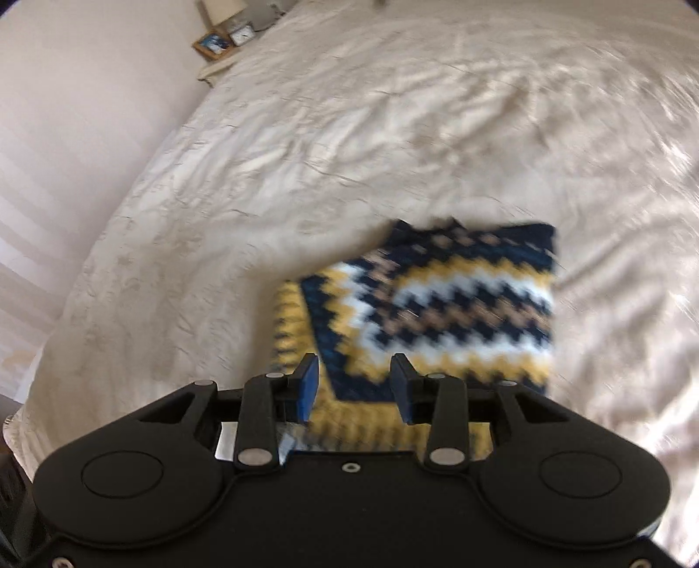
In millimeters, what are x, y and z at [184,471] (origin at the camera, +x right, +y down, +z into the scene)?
(-31, 34, 48)

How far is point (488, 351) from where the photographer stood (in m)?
0.205

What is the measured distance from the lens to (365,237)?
0.318 metres

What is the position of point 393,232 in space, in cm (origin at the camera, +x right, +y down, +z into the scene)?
(3.7, -4.9, 29.6)

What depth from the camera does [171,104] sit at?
3.973ft

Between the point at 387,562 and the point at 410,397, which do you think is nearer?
the point at 387,562

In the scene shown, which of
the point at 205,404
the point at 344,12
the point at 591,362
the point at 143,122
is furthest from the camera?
the point at 143,122

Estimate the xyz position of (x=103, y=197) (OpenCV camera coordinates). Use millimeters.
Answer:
(-1040, -371, 1027)

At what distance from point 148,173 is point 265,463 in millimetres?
766

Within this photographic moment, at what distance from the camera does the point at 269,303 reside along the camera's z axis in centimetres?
32.7

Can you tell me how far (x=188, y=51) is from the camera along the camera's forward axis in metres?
1.184

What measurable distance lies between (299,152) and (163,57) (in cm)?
140.2

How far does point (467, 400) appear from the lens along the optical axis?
8.0 cm

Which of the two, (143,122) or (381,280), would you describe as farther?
(143,122)

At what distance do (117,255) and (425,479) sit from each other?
0.640m

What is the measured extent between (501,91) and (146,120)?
145.6 centimetres

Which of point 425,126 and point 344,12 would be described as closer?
point 425,126

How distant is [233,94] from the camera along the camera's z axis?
651 millimetres

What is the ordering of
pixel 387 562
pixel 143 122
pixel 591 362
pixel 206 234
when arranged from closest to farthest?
pixel 387 562, pixel 591 362, pixel 206 234, pixel 143 122

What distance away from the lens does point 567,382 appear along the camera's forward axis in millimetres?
192

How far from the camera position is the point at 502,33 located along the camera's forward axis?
0.422 metres

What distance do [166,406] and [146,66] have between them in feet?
5.503

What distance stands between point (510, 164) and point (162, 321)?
460 millimetres
